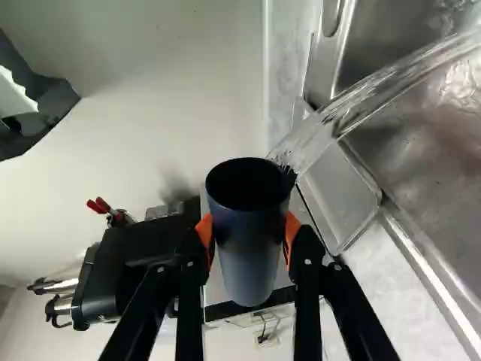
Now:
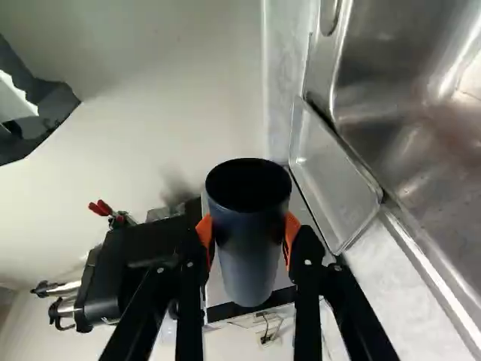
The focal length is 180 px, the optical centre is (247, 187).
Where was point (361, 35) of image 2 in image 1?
[362, 36]
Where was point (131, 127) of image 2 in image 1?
[130, 125]
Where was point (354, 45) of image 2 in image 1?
[355, 46]
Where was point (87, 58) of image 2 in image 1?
[87, 55]
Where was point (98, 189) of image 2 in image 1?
[96, 187]
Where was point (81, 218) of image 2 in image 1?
[79, 216]
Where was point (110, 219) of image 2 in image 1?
[108, 217]
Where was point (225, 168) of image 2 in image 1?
[226, 168]
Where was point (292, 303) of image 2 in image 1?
[292, 302]
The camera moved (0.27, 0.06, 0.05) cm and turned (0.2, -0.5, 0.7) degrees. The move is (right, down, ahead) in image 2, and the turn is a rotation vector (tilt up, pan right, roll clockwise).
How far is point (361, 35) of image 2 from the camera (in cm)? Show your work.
Match in image 1: (362, 36)
Lens distortion: small
Without the rotation = (362, 36) rotated by (-0.2, 0.5, -0.7) degrees = (362, 35)
Parallax in x = 362 - 361 = 1 px, too small to triangulate
Estimated depth ≈ 27.2 cm
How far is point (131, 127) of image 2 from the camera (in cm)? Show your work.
Match in image 1: (130, 125)
Lens distortion: small
Without the rotation = (130, 125) rotated by (-0.2, 0.5, -0.7) degrees = (132, 127)
Parallax in x = 132 - 131 = 1 px, too small to triangulate
Estimated depth ≈ 47.2 cm
